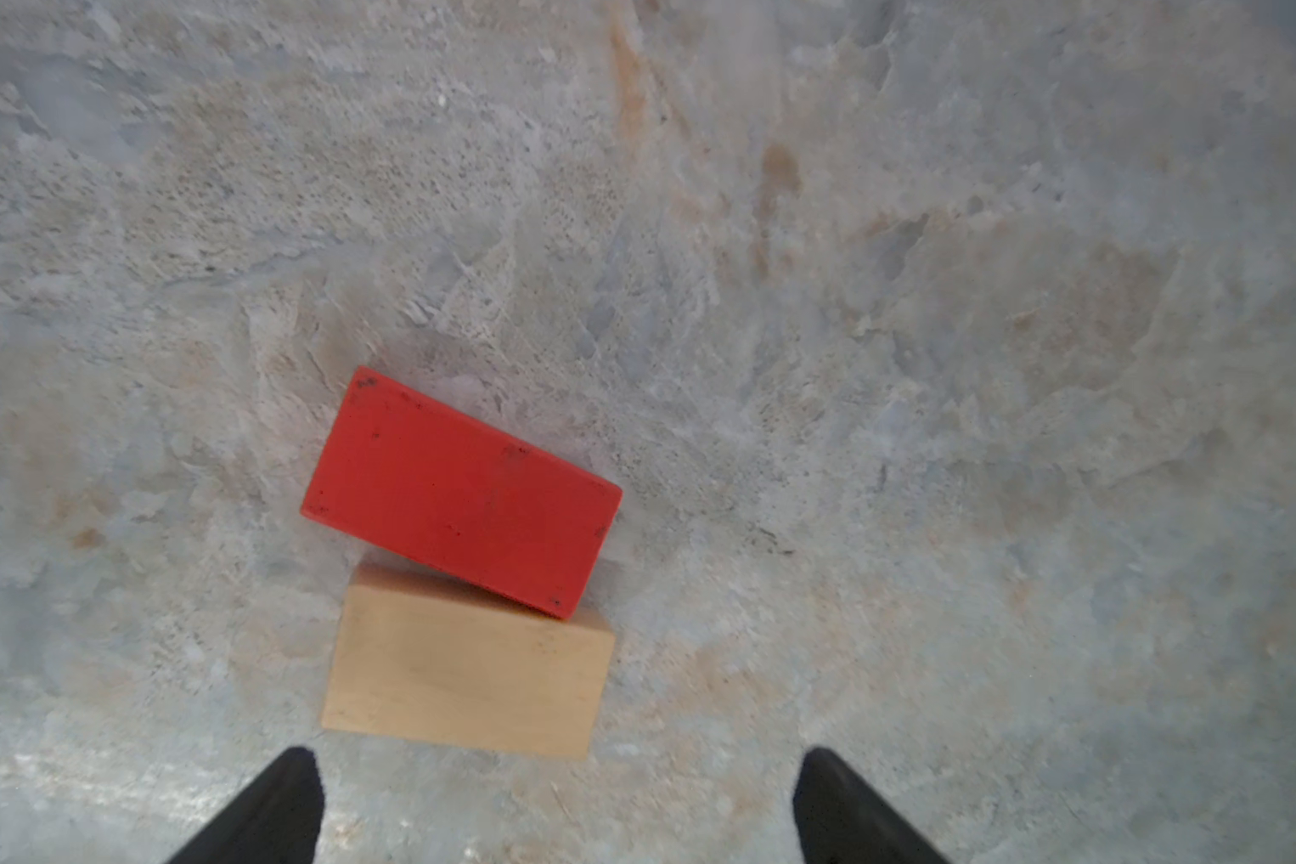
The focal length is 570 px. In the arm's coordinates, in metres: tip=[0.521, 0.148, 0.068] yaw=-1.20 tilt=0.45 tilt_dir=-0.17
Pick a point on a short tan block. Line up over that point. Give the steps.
Short tan block: pixel (455, 669)
Spot straight below the gripper: (530, 683)
Gap right in the image ≈ -0.017 m
Gap up in the image ≈ 0.004 m
Image right, in the arm's axes = (cos(yaw), sin(yaw)) = (cos(-1.20), sin(-1.20)) = (0.362, -0.932)
Image up, in the arm's axes = (-sin(yaw), cos(yaw)) = (0.932, 0.362)
Move = gap right × image right + gap up × image up = -0.017 × (0.362, -0.932) + 0.004 × (0.932, 0.362) = (-0.002, 0.017) m
New position = tip + move = (0.521, 0.148) + (-0.002, 0.017) = (0.519, 0.165) m
Distance to move = √((-0.002)² + 0.017²) = 0.017 m
Already lined up (within 0.02 m)? 0.017 < 0.02, so yes
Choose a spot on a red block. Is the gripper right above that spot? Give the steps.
Red block: pixel (426, 481)
Spot straight below the gripper: (530, 683)
Gap right in the image ≈ -0.023 m
Gap up in the image ≈ 0.043 m
Image right, in the arm's axes = (cos(yaw), sin(yaw)) = (cos(-1.20), sin(-1.20)) = (0.362, -0.932)
Image up, in the arm's axes = (-sin(yaw), cos(yaw)) = (0.932, 0.362)
Move = gap right × image right + gap up × image up = -0.023 × (0.362, -0.932) + 0.043 × (0.932, 0.362) = (0.032, 0.037) m
New position = tip + move = (0.521, 0.148) + (0.032, 0.037) = (0.553, 0.185) m
Distance to move = √(0.032² + 0.037²) = 0.049 m
Lined up (within 0.02 m)? 0.049 ≥ 0.02, so no
